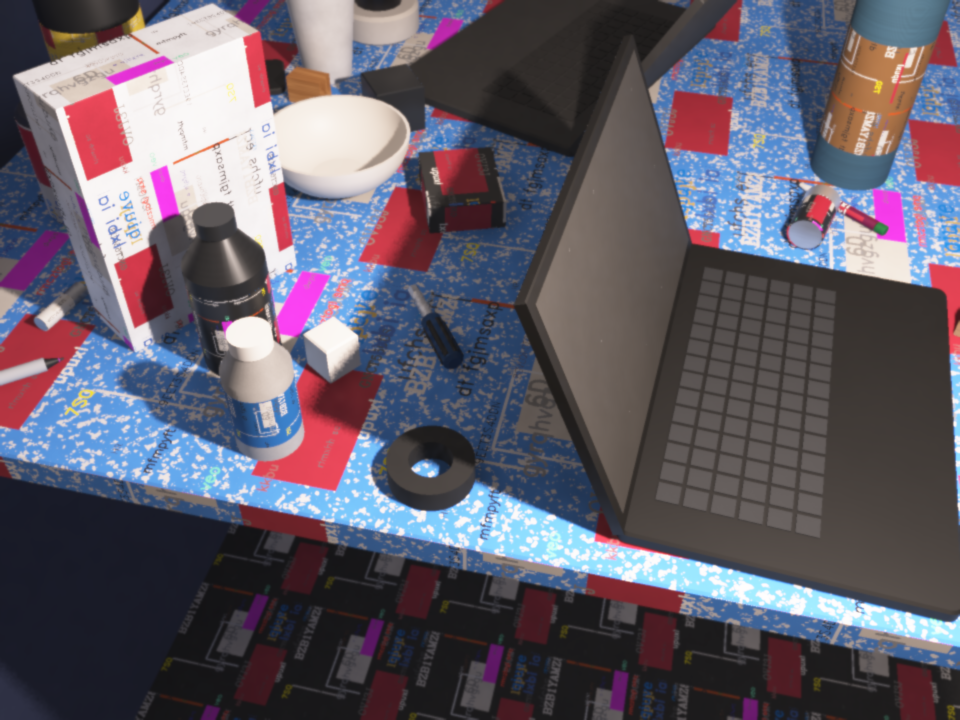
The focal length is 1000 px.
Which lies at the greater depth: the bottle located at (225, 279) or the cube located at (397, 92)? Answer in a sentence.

It would be the cube.

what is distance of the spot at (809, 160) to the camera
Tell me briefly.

39.8 inches.

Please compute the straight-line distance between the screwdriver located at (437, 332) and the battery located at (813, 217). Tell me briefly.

Around 14.1 inches, point to point.

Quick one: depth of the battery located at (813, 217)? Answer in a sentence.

That's 35.0 inches.

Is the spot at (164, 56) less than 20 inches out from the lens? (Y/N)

N

